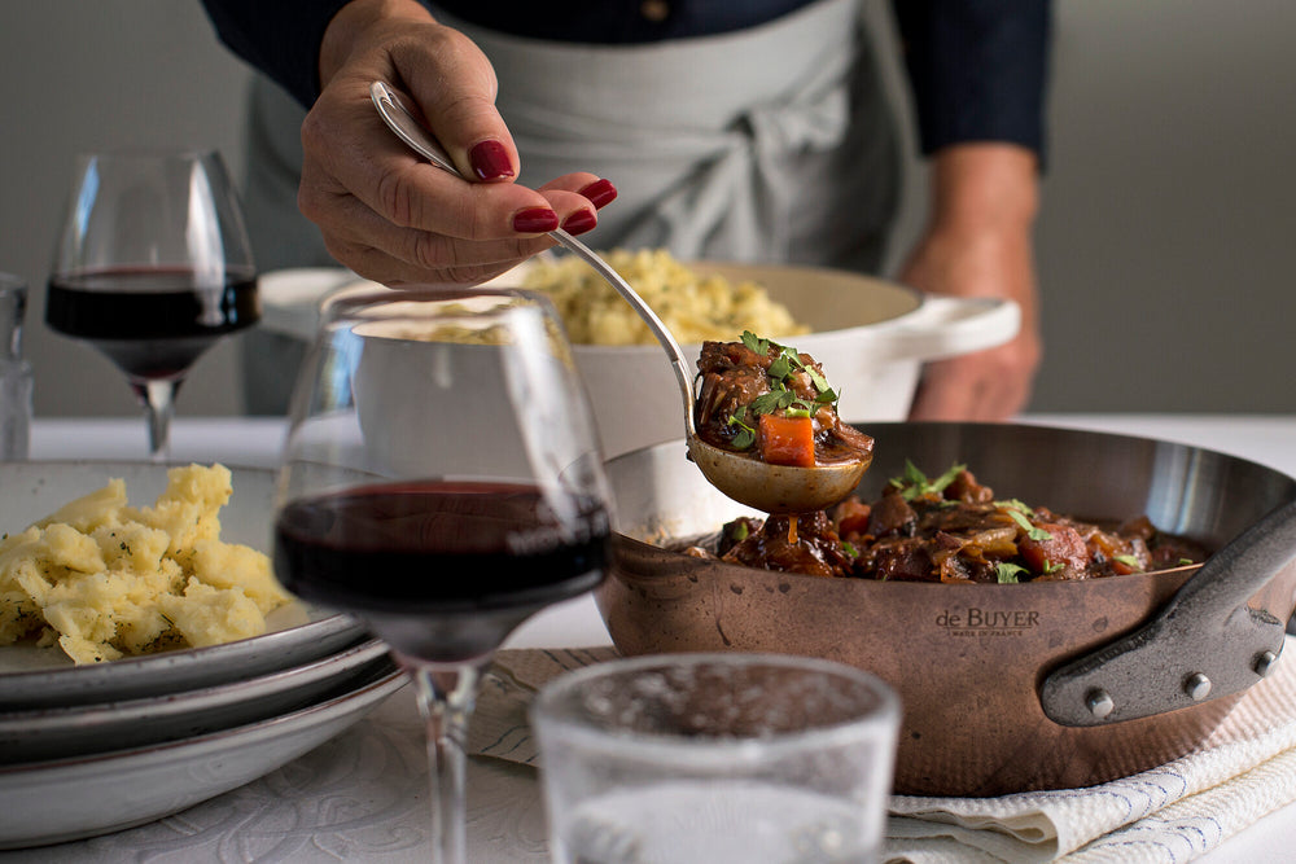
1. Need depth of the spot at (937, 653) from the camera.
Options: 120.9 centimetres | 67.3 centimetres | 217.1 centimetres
67.3 centimetres
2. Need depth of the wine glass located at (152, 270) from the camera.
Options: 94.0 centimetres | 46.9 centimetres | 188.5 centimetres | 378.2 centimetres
94.0 centimetres
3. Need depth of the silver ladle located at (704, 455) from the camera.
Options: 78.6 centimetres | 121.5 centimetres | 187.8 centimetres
78.6 centimetres
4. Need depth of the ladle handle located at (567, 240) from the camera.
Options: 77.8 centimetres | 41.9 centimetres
77.8 centimetres
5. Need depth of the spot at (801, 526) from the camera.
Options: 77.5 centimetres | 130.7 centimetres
77.5 centimetres
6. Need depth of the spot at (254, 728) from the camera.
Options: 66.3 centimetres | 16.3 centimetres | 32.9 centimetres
66.3 centimetres
